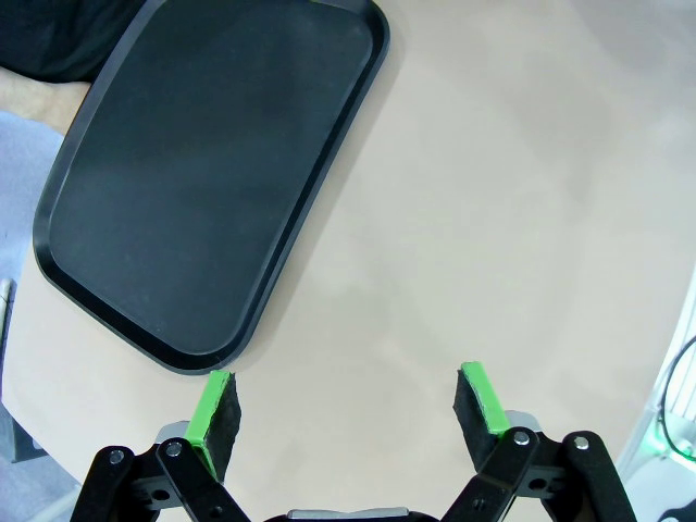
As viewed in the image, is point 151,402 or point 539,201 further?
point 151,402

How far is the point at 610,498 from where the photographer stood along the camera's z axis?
64mm

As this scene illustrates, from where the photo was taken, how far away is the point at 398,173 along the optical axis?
0.28m

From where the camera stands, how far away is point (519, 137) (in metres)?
0.27

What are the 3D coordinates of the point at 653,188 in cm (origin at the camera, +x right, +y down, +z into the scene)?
(25.9, -6.8, 25.7)

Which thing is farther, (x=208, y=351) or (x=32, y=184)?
(x=32, y=184)

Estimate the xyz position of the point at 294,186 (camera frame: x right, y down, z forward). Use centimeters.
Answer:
(-3.9, -6.1, 28.6)

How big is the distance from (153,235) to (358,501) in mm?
271

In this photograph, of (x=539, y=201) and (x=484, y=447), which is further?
(x=539, y=201)

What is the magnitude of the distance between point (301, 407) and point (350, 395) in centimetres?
3.9

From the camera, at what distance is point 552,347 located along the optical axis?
0.26 m

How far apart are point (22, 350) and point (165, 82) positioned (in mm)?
319

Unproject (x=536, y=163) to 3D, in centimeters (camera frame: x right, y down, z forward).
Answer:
(14.5, -8.0, 27.0)

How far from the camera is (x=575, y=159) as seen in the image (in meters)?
0.27

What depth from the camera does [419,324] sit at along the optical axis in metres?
0.28

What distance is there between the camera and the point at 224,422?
115mm

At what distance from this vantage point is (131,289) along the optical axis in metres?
0.30

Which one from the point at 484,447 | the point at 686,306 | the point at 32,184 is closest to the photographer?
the point at 484,447

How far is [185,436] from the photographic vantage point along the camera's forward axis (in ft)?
0.32

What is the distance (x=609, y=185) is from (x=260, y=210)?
0.28 metres

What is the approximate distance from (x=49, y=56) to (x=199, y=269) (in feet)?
1.05

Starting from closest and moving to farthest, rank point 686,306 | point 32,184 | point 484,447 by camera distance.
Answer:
point 484,447 < point 686,306 < point 32,184
